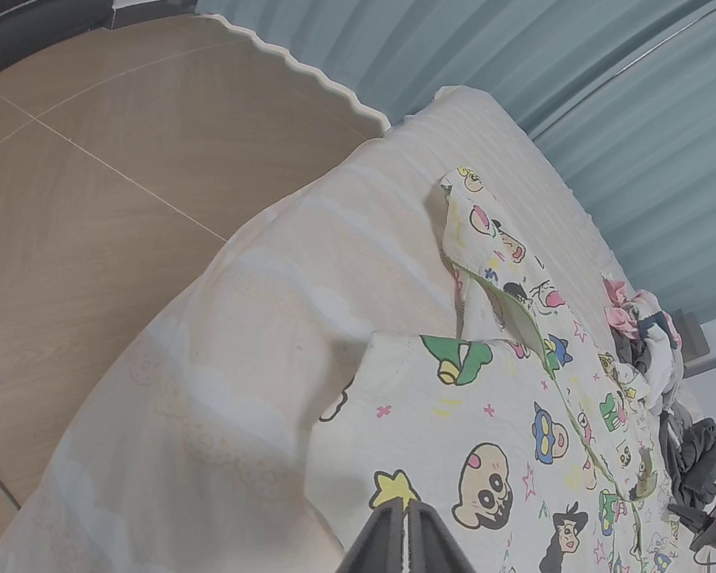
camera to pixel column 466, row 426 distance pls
5.4 inches
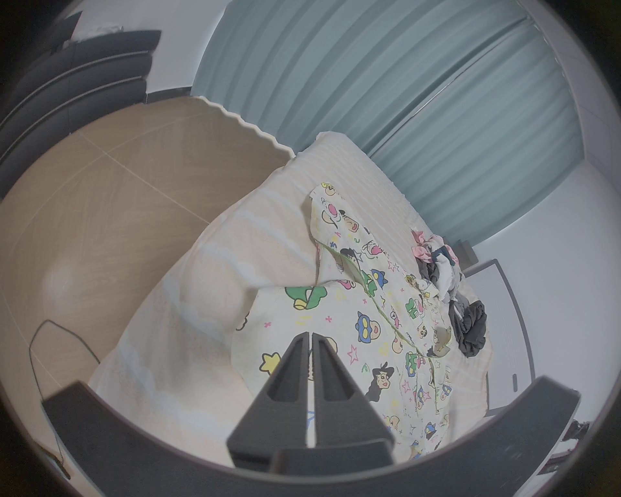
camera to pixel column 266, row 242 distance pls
8.8 inches
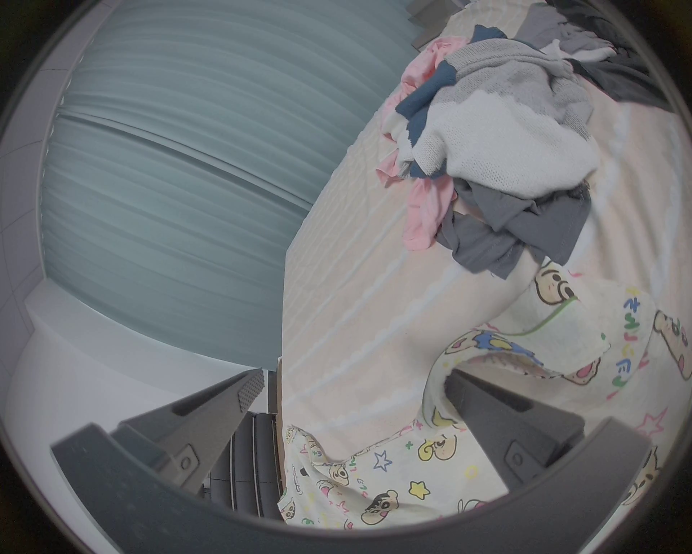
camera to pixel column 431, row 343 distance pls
6.7 inches
